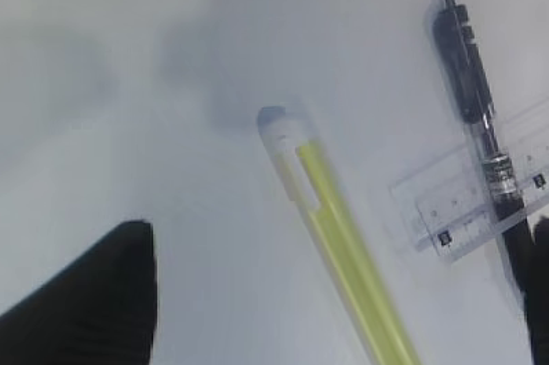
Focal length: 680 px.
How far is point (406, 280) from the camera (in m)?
0.27
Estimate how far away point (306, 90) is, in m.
0.27
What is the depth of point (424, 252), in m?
0.27
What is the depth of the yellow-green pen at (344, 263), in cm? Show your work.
Physical size ≈ 1.7 cm
Endpoints: (328, 272), (369, 252)
Size in pixels = √((369 − 328)² + (272 − 252)²) = 46 px
Depth = focal length × physical size / size in pixels = 680 × 1.7 / 46 = 25.1 cm
